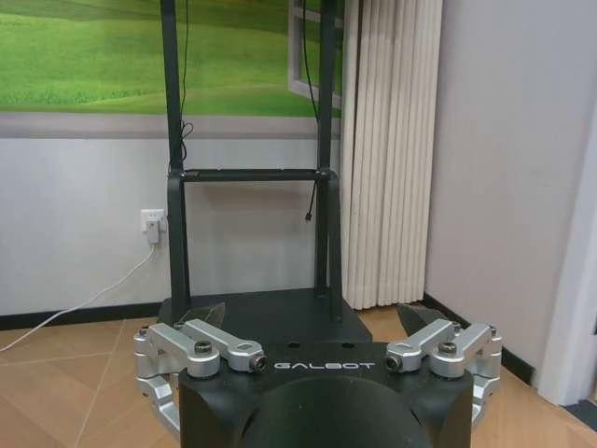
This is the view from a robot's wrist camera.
Could you estimate how far the black TV stand located at (x=253, y=243) is from the camera, in m? around 1.49 meters
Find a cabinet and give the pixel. not in the image
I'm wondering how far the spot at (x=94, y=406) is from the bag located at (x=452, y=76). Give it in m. no bag in this image
